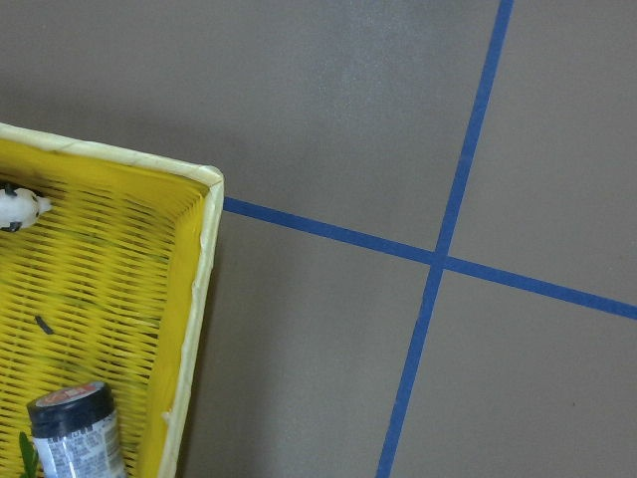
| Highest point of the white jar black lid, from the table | 5.6 cm |
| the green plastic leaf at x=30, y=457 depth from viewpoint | 30.8 cm |
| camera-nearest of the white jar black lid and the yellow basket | the white jar black lid |
